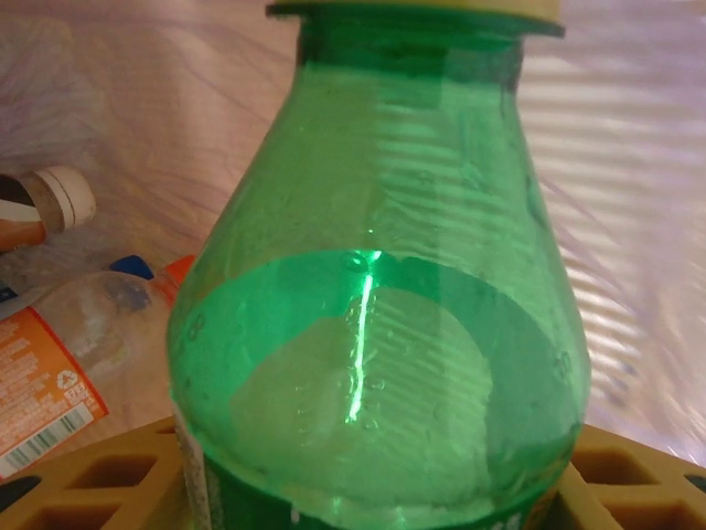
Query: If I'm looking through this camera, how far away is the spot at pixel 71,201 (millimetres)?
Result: 219 millimetres
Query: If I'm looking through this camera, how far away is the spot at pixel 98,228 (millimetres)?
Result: 256 millimetres
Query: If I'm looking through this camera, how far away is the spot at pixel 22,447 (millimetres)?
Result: 158 millimetres
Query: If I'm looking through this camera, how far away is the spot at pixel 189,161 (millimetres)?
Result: 222 millimetres
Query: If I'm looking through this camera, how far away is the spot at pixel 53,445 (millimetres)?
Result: 170 millimetres
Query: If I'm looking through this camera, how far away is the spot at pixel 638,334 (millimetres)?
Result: 318 millimetres
